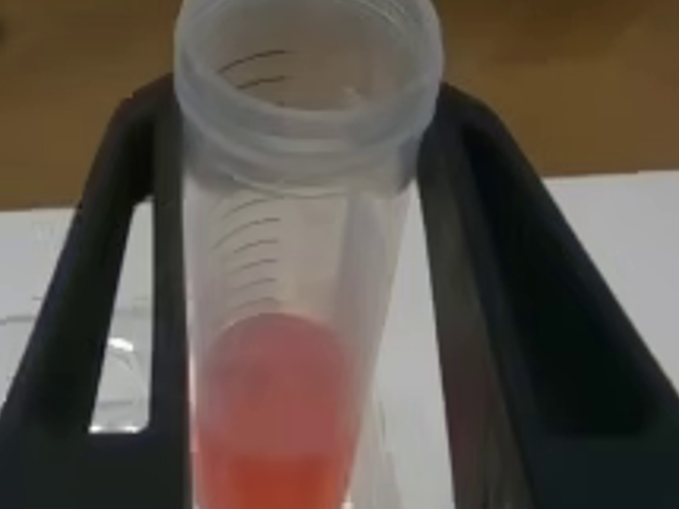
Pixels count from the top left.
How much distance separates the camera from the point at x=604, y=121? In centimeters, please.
Seen from the camera, the point at x=604, y=121 lies at a depth of 144.1 centimeters.

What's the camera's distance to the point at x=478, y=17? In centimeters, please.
The camera is separated from the point at x=478, y=17 by 157.3 centimeters.

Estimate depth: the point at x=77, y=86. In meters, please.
The camera is separated from the point at x=77, y=86 by 1.421 meters.

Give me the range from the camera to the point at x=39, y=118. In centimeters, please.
Seen from the camera, the point at x=39, y=118 lies at a depth of 137.2 centimeters.

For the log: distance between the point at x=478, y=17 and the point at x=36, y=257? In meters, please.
From the point at x=478, y=17 to the point at x=36, y=257 it is 1.340 meters.

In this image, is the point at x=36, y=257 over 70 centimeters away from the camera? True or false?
false

